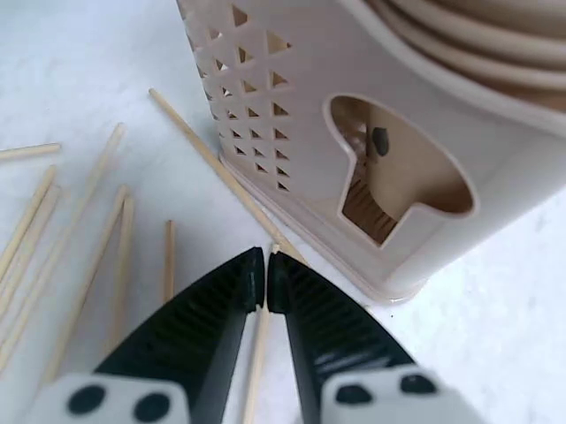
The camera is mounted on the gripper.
**Which one is more distant from the lens: the chopstick at 221,168 or the basket at 291,116?
A) the basket
B) the chopstick**
B

**Which one is more distant from the lens: point 490,336 or point 210,158?
A) point 210,158
B) point 490,336**
A

**Which one is more distant from the lens: point 135,367 or point 552,412?
A) point 552,412
B) point 135,367**
A

**Which one is more distant from the lens: point 415,246 or point 276,64?
A) point 415,246
B) point 276,64**
A

**Work out how far point 401,283 is from the camera's viewpoint.
A) 10.3 inches
B) 7.3 inches**
B

